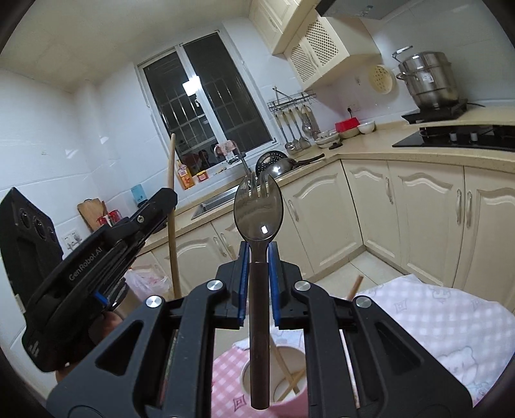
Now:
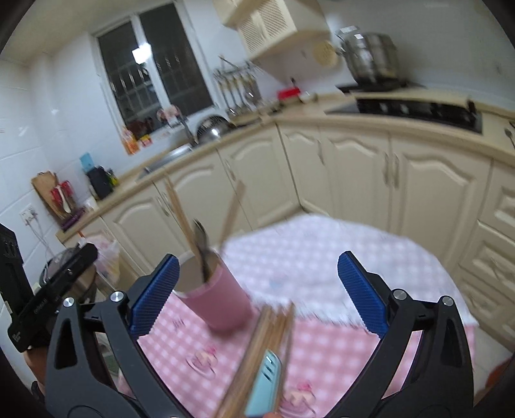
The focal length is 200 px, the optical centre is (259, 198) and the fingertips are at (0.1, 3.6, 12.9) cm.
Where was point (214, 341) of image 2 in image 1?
out of view
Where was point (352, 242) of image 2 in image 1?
[445, 312]
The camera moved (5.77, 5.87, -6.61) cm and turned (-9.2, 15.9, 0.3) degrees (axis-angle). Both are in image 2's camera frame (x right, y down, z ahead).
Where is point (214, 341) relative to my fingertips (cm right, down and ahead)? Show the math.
Same point in image 1: out of view, so can't triangulate
Depth ≈ 23.6 cm
Right of the camera ≈ -6.7 cm
Down from the camera ≈ 21.5 cm
Offset = (right, down, depth) - fingertips = (-6.7, 21.5, 23.6) - (0.1, 3.6, 12.9) = (-6.8, 17.9, 10.7) cm
Would closing now pinch that exact spot? no
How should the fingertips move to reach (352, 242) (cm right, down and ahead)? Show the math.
Same point in image 1: (445, 312)
Lens distortion: too large to triangulate
Depth ≈ 31.4 cm
Right of the camera ≈ 16.2 cm
Down from the camera ≈ 7.8 cm
Offset = (right, down, depth) - fingertips = (16.2, 7.8, 31.4) - (0.1, 3.6, 12.9) = (16.1, 4.2, 18.5) cm
Would closing now pinch that exact spot? no
